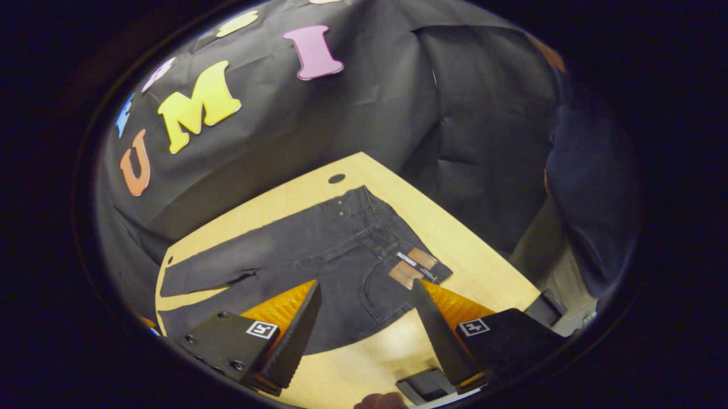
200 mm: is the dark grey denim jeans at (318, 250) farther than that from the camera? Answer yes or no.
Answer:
Yes
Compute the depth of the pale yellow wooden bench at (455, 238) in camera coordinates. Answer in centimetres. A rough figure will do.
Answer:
Close to 28 cm.
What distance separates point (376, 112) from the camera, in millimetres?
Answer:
Somewhere near 578 mm.
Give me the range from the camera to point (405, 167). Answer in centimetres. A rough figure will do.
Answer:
I'd estimate 73 cm.
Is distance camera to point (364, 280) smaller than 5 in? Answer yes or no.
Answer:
No
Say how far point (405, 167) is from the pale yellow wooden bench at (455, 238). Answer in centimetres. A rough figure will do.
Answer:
The distance is about 52 cm.
